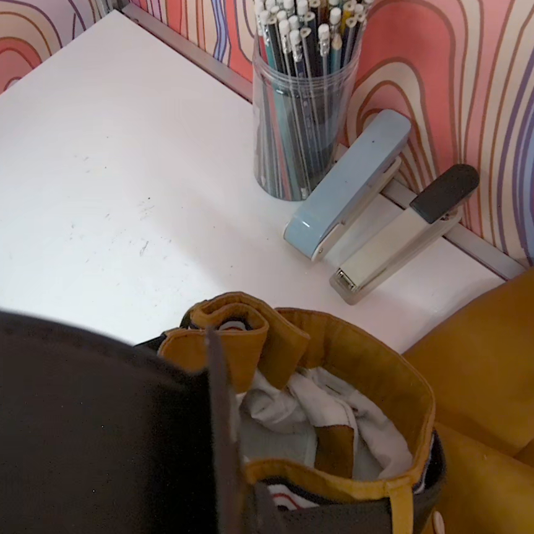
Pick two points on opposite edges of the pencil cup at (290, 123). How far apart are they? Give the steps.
Actual span ≈ 7.8 cm
Edges: (256, 123), (343, 123)
Apparent span = 343 - 256 = 87 px
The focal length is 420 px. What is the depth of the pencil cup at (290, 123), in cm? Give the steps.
Distance = focal length × actual span / apparent span = 420 × 7.8 / 87 = 37.7 cm
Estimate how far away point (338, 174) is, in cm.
38.8
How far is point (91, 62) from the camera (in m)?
0.556
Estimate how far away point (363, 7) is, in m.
0.300
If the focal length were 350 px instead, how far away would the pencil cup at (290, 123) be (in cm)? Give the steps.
Distance = focal length × actual span / apparent span = 350 × 7.8 / 87 = 31.4 cm
